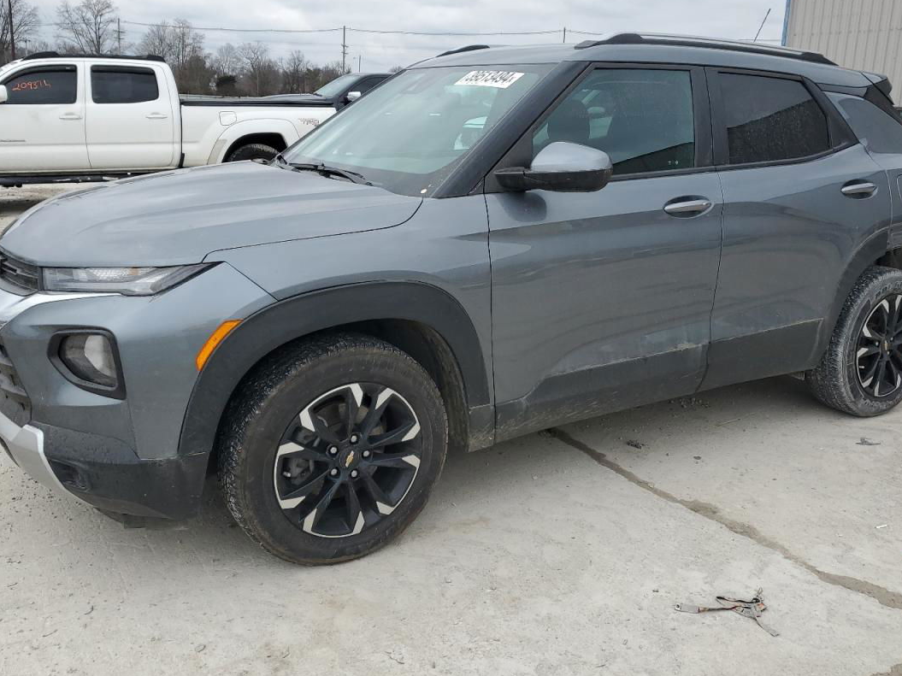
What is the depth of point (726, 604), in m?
2.734
